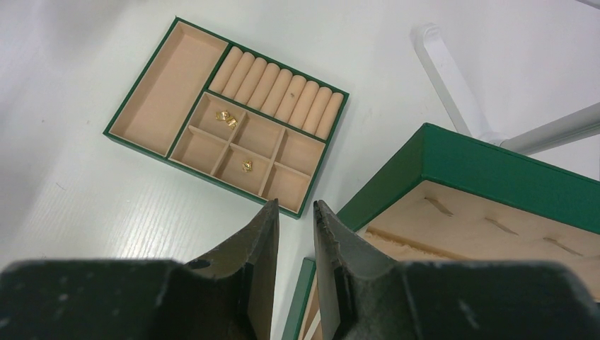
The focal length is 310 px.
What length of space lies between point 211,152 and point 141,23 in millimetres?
181

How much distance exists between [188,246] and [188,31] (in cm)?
24.3

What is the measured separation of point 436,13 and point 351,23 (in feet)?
0.428

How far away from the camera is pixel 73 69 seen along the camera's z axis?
33.3cm

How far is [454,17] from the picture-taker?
1.419ft

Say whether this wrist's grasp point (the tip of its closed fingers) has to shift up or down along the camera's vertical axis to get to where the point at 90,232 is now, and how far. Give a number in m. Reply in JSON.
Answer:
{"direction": "down", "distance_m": 0.044}

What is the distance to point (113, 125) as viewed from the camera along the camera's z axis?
0.308 meters

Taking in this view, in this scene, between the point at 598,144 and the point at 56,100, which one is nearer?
the point at 56,100

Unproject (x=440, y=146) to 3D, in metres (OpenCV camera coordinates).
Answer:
(0.061, -0.011, 0.130)

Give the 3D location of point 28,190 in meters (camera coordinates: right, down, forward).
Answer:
(-0.267, 0.020, 0.300)

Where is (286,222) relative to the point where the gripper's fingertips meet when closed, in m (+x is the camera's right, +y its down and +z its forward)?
(-0.011, 0.038, 0.181)

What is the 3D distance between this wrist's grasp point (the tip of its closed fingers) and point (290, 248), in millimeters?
187

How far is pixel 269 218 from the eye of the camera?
11.4cm

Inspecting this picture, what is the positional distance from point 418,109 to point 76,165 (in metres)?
0.395

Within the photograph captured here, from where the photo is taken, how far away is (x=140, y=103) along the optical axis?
0.331 meters

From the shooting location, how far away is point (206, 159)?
328mm

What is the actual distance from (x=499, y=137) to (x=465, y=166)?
0.282 m

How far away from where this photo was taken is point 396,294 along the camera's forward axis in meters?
0.035

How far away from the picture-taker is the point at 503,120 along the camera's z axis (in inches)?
15.88

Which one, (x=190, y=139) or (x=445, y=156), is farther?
(x=190, y=139)

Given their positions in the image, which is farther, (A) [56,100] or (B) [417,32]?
(B) [417,32]

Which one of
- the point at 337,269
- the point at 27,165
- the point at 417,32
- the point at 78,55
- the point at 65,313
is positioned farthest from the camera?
the point at 417,32

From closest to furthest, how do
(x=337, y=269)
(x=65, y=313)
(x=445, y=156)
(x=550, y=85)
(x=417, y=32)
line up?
(x=65, y=313) → (x=337, y=269) → (x=445, y=156) → (x=417, y=32) → (x=550, y=85)

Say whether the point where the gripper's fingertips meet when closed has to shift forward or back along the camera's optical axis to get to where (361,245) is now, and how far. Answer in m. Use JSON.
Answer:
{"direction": "back", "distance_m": 0.060}

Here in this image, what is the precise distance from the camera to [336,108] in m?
0.347

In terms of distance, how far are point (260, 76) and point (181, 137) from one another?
0.110m

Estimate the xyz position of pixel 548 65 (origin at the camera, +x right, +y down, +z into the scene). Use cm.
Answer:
(36.2, -15.3, 43.9)
